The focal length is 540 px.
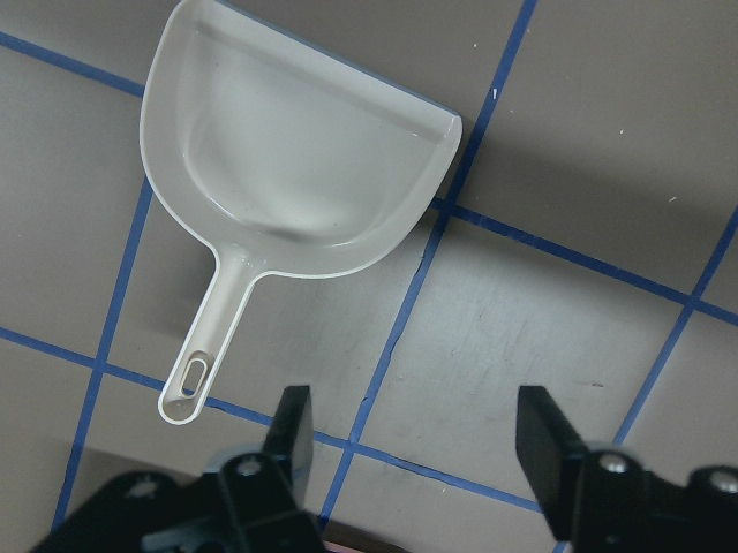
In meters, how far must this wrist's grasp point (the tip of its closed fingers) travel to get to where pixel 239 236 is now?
0.307

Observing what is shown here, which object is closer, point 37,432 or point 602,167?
point 602,167

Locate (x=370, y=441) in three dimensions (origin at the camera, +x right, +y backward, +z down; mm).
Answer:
(-7, -501, 155)

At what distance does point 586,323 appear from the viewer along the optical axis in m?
0.477

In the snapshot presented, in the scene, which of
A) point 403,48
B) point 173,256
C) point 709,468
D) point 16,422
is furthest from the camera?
point 16,422

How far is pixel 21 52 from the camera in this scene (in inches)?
16.31

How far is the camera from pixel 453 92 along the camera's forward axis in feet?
1.405

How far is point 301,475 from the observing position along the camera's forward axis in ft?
0.412

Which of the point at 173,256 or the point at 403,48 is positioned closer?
the point at 403,48

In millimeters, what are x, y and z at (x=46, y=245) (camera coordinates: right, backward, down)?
(-278, -451, -24)

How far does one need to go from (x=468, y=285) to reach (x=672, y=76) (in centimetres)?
23.2

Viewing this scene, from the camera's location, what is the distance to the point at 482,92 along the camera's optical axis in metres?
0.429

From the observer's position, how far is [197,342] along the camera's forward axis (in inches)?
15.54

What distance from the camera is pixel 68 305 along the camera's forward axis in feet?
1.521

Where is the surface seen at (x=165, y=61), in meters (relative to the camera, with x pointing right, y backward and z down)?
(-0.156, -0.395, -0.157)

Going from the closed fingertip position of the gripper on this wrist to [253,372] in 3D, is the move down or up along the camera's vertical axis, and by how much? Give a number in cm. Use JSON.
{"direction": "down", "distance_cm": 4.9}

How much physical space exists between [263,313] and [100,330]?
0.143 m

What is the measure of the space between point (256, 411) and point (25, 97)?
0.320m

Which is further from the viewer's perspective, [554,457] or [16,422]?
[16,422]

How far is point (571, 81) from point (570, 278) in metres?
0.162

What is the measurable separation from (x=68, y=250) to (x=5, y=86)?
0.443 feet

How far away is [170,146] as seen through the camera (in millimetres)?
415

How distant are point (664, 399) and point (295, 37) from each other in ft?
1.480

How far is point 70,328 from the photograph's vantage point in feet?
1.538

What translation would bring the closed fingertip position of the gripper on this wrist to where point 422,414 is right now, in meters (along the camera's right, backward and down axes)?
(0.029, -0.336, 0.089)

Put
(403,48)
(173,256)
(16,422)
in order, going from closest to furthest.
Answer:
(403,48), (173,256), (16,422)

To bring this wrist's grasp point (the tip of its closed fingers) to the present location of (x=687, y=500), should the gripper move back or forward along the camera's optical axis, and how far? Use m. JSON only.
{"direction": "back", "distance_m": 0.059}
